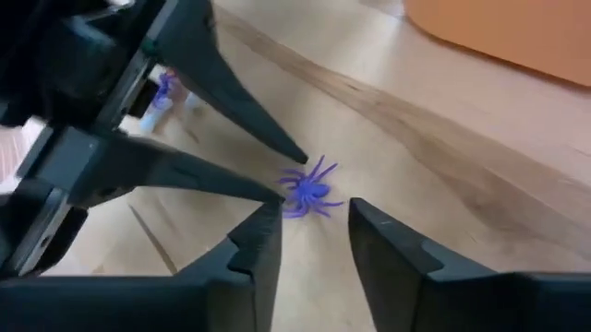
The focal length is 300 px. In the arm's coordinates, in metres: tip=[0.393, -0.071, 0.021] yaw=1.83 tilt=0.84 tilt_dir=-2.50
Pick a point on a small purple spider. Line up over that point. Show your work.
Small purple spider: at (310, 190)
Where the gripper would land: (339, 227)
Offset right in the picture ≈ -0.013 m
Offset up in the picture ≈ 0.018 m
Picture right, in the arm's axes = (cos(yaw), sin(yaw)) = (cos(1.83), sin(1.83)) = (-0.256, 0.967)
Picture up, in the arm's axes = (-sin(yaw), cos(yaw)) = (-0.967, -0.256)
Move = offset right * picture right + offset up * picture up = -0.013 * (-0.256, 0.967) + 0.018 * (-0.967, -0.256) = (-0.014, -0.017) m
Goal = tip + move = (0.393, -0.071) + (-0.014, -0.017) = (0.379, -0.088) m
Distance to move = sqrt((-0.014)^2 + (-0.017)^2) = 0.022 m
Lined up before moving (within 0.02 m)? 0.022 >= 0.02, so no
